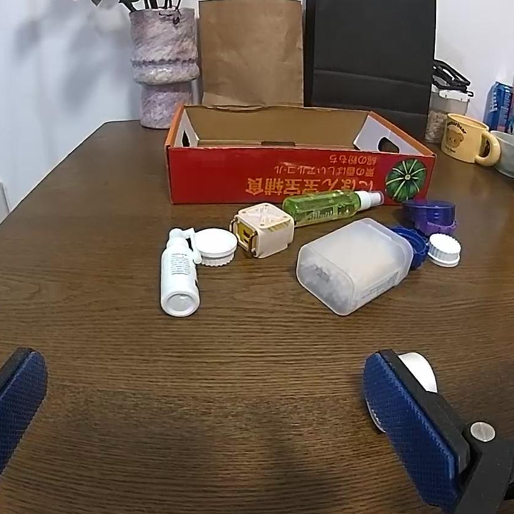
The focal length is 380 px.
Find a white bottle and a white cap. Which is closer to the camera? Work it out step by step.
White bottle: pixel (179, 270), depth ≈ 28.2 cm
White cap: pixel (217, 248), depth ≈ 32.7 cm
Comparison: 28.2 < 32.7
Closer to the camera: white bottle
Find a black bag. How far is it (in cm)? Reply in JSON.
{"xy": [369, 44], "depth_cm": 58.3}
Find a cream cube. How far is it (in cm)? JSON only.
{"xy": [263, 234], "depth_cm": 32.4}
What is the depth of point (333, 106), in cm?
65.3
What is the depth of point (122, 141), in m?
0.65
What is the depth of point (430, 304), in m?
0.28
